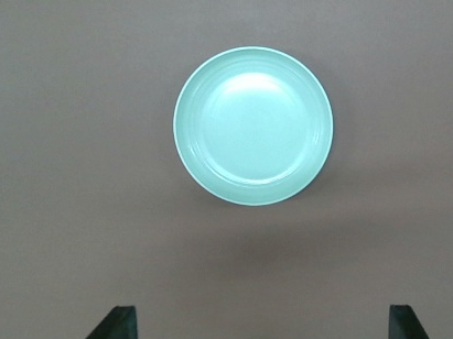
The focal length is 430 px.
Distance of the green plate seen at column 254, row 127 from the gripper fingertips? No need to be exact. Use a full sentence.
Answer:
The green plate sits 398 millimeters from the gripper's fingertips.
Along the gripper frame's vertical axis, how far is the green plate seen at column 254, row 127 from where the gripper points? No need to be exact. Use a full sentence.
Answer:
The up/down offset of the green plate seen at column 254, row 127 from the tool axis, in the tool frame, is 62 millimeters up.
